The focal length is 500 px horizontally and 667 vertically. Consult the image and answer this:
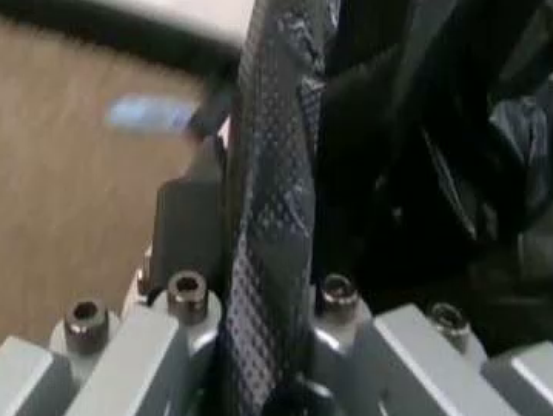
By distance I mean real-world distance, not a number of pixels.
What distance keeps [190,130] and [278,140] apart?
0.428 meters

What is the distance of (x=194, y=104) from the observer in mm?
529

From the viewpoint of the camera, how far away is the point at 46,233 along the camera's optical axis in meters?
0.391

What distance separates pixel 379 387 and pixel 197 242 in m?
0.043

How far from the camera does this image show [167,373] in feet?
0.260

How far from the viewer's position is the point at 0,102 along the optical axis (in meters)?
0.410

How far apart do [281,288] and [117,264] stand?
35.4 cm

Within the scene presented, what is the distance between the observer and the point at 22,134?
16.18 inches

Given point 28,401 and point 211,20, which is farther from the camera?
point 211,20

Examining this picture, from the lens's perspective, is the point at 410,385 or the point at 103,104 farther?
the point at 103,104

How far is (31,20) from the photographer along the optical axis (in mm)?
448

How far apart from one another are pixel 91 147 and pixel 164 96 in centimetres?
9.7

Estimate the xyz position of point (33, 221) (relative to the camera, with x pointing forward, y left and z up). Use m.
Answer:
(0.389, 0.202, -0.009)

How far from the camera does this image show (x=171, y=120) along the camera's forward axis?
50.5 cm

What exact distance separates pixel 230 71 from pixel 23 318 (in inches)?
11.66

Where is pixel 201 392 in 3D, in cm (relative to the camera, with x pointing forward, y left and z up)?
(9.4, 1.4, -2.6)

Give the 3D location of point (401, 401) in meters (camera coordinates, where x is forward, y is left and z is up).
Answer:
(0.082, -0.018, -0.022)

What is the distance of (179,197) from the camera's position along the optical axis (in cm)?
11.7

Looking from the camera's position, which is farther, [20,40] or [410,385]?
[20,40]

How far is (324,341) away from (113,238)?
0.363 metres

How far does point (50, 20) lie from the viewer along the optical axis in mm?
453
